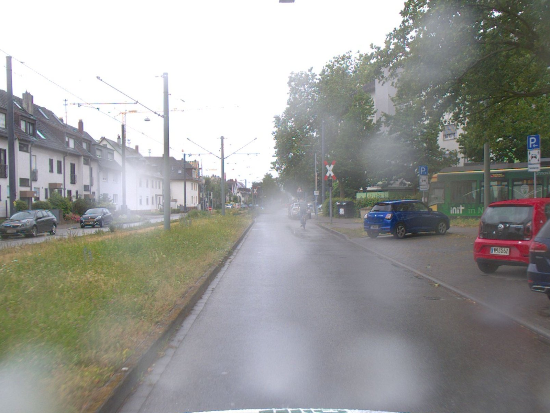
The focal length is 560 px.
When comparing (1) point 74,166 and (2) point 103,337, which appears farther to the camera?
(1) point 74,166

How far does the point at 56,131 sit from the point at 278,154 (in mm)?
29394

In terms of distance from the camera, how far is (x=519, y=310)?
7.91 metres

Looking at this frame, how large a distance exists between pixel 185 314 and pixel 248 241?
1498 centimetres

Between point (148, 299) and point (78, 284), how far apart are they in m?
1.23

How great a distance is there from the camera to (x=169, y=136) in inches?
975

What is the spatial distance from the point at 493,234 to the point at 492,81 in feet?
48.6

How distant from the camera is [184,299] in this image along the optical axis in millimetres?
8059

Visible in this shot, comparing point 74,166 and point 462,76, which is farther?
point 74,166

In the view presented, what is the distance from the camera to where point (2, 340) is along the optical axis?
16.0ft

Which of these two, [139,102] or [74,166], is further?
[74,166]

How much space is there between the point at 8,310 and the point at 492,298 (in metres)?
7.08

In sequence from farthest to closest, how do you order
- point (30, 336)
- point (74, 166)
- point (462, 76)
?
point (74, 166) → point (462, 76) → point (30, 336)

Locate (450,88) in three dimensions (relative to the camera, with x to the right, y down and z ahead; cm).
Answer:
(781, -502, 2470)

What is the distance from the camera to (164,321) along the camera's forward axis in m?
6.54

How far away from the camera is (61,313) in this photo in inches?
247

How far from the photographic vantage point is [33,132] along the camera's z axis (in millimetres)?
50629

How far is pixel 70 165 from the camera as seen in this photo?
58.6m

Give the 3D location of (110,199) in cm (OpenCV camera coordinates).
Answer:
(-1999, -87, 6730)

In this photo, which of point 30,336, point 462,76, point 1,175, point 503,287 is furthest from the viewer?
point 1,175

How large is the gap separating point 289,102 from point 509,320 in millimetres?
67315

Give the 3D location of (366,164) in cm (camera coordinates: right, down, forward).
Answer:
(765, -336, 4648)

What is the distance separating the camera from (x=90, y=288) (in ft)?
24.3
